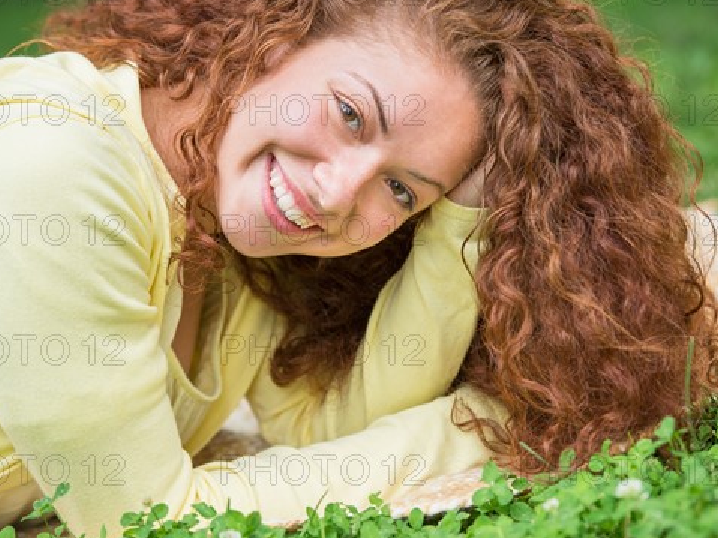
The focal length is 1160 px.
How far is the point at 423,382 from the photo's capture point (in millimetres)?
2657

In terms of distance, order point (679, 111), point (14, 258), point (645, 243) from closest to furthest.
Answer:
point (14, 258)
point (645, 243)
point (679, 111)

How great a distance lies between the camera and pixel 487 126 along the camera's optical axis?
2.39m

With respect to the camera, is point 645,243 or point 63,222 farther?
point 645,243

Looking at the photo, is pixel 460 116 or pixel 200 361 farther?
pixel 200 361

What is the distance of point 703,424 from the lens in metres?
2.26

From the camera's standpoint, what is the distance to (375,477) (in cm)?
238

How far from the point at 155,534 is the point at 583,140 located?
118 cm

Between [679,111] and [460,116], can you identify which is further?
[679,111]

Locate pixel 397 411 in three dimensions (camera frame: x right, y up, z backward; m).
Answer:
(0.09, -0.33, -2.71)

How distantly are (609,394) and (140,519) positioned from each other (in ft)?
3.32

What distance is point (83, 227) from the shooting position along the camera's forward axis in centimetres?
209

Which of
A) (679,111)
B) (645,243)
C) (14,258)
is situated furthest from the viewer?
(679,111)

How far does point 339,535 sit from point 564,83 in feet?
3.44

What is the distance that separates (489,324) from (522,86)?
504mm

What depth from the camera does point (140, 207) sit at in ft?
7.29

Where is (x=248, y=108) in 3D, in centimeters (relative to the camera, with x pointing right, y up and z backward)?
(-22, 32, -231)

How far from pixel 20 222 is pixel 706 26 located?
5038 mm

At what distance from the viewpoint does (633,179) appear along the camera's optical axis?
2471 mm

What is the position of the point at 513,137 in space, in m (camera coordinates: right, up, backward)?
(0.31, 0.27, -2.37)

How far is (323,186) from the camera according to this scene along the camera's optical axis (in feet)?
7.37

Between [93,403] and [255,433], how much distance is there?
109cm

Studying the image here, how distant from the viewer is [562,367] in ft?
8.01
